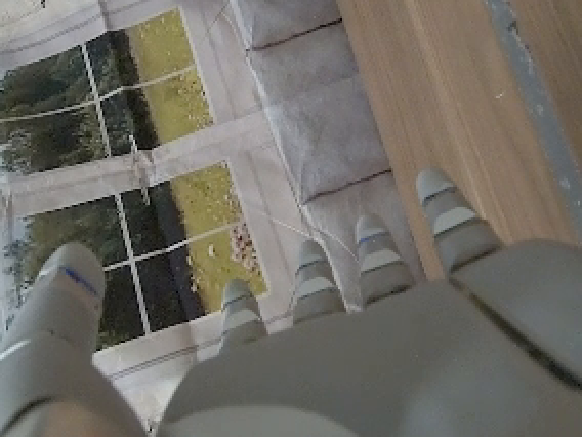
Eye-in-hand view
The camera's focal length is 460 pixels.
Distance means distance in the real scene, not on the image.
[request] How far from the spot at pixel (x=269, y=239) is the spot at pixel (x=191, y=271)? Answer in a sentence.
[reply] Between the spot at pixel (x=191, y=271) and the spot at pixel (x=269, y=239), the distance is 88 mm.
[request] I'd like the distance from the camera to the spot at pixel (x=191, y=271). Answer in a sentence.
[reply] The spot at pixel (x=191, y=271) sits 471 mm from the camera.
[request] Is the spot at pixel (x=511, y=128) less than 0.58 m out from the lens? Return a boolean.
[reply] True
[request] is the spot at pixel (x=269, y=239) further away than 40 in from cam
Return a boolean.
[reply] False
